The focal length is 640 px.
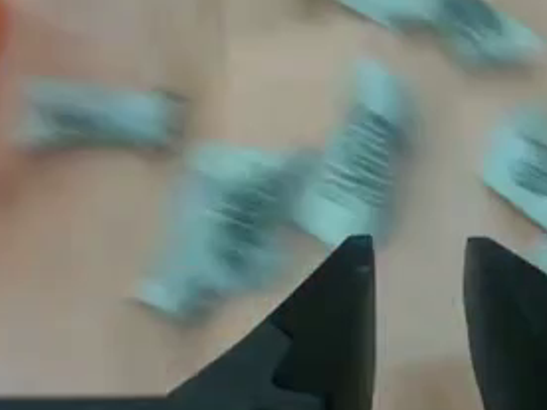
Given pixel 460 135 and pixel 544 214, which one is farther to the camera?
pixel 460 135

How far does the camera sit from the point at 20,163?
0.251 meters

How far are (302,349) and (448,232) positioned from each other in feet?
0.449

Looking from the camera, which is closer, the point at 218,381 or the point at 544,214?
the point at 218,381

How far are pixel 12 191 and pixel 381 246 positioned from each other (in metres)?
0.137

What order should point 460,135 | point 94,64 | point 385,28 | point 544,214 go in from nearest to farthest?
point 544,214 → point 460,135 → point 385,28 → point 94,64

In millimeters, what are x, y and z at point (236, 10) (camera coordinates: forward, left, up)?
(252, 14, 77)

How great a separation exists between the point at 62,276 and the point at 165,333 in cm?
4.4

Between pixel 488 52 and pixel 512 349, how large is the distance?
15.5 centimetres

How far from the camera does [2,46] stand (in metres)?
0.278

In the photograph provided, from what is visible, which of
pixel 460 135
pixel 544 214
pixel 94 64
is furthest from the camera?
pixel 94 64

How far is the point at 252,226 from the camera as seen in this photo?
8.23 inches

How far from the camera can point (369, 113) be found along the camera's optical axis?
0.204 m

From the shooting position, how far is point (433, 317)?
0.614 feet

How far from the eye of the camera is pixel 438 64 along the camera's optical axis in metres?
0.218

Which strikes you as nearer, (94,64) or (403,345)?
(403,345)

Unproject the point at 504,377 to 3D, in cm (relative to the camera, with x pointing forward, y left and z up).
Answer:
(8.1, -3.0, -2.2)

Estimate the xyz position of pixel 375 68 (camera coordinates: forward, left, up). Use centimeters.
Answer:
(20.4, -3.3, 4.4)

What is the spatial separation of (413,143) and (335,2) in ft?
0.225

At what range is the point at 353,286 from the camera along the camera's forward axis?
8.5cm

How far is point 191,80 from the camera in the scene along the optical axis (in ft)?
0.804

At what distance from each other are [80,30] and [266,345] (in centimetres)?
23.1

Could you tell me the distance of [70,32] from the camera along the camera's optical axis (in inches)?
10.69
